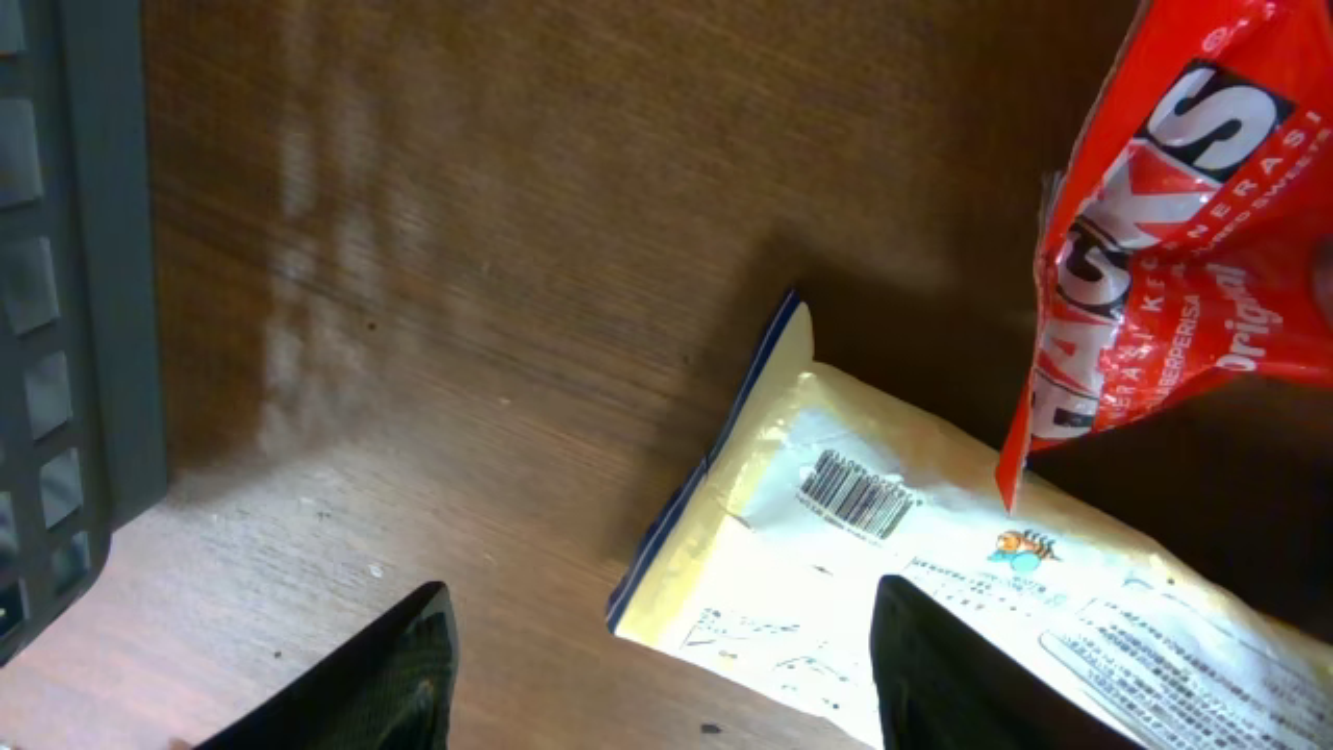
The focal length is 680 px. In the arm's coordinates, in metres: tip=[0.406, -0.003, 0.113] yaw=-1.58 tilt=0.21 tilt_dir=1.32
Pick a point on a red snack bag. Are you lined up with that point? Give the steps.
Red snack bag: at (1181, 271)
Spot straight below the gripper: (745, 334)
Offset right in the picture ≈ 0.093 m
Offset up in the picture ≈ 0.035 m
Picture right, in the arm's axes = (cos(yaw), sin(yaw)) = (cos(-1.58), sin(-1.58)) = (-0.009, -1.000)
Picture up, in the arm's axes = (-sin(yaw), cos(yaw)) = (1.000, -0.009)
Move = offset right × picture right + offset up × picture up = 0.093 × (-0.009, -1.000) + 0.035 × (1.000, -0.009) = (0.034, -0.093) m
Goal = tip + move = (0.406, -0.003) + (0.034, -0.093) = (0.440, -0.096) m
Distance to move = √(0.034² + (-0.093)²) = 0.099 m
Lined up (within 0.02 m)? 0.099 ≥ 0.02, so no
